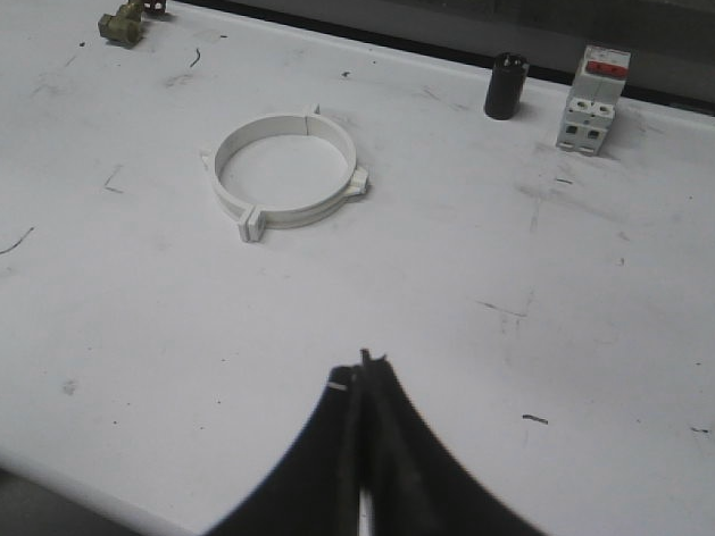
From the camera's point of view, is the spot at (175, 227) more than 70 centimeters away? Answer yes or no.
no
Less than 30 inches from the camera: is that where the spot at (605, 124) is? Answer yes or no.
yes
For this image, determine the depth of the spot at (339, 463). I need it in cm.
approx. 7.8 centimeters
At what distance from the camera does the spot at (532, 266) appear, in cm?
approx. 41.7 centimeters
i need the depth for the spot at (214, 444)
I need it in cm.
approx. 33.6 centimeters
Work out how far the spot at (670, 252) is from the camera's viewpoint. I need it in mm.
approx. 424 millimeters
